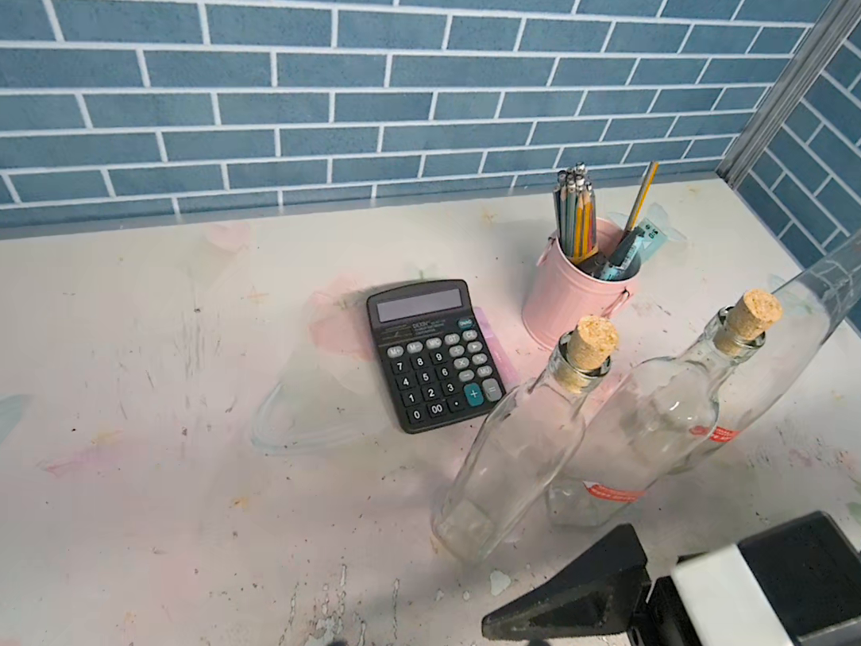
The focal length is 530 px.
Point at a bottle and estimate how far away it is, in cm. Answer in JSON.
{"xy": [530, 435], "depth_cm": 31.8}
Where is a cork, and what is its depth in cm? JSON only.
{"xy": [758, 309], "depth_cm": 30.0}
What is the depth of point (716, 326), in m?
0.322
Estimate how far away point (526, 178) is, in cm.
79.1
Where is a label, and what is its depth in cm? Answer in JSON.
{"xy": [599, 492], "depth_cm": 43.2}
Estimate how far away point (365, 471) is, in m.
0.496
